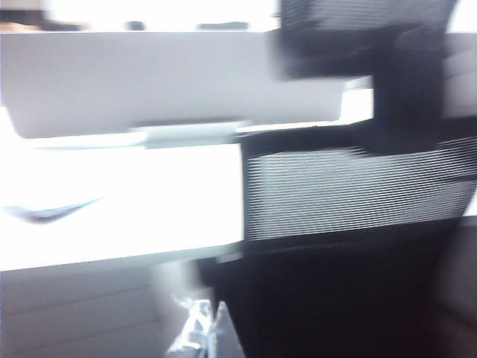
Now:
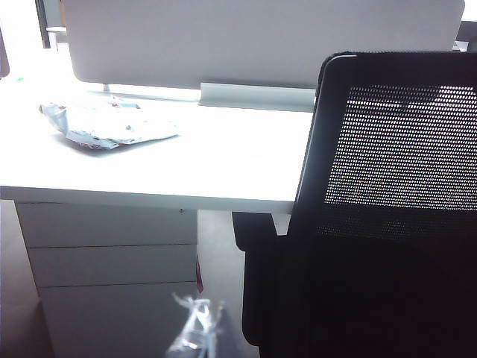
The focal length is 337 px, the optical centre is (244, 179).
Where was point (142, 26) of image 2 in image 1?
[74, 80]
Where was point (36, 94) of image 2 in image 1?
out of view
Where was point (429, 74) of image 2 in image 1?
[317, 140]
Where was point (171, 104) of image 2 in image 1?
[112, 151]
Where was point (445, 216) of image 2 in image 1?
[357, 236]
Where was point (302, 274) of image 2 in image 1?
[249, 304]
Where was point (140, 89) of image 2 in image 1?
[79, 139]
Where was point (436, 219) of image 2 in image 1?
[350, 239]
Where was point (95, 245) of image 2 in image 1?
[54, 304]
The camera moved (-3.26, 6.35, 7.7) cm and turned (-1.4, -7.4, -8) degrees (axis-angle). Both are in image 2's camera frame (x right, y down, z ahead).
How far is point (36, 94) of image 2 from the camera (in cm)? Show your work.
Match in image 1: out of view, so can't triangulate
Estimated depth ≈ 95.6 cm
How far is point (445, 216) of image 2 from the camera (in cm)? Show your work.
Match in image 1: (357, 236)
Lens distortion: small
Corrected for the turn = (357, 236) rotated by (1.4, 7.4, 8) degrees = (398, 249)
Shift in x = 398 − 445 = -47 px
Pixels from centre = 398 − 244 = 154 px
Depth = (focal length × move right − pixels from centre × move ahead) ÷ shift = (337 × (-3.26) − 154 × 7.7) ÷ (-47) = (-1098.62 − 1185.8) ÷ (-47) = -2284.42 ÷ (-47) = 48.6 cm
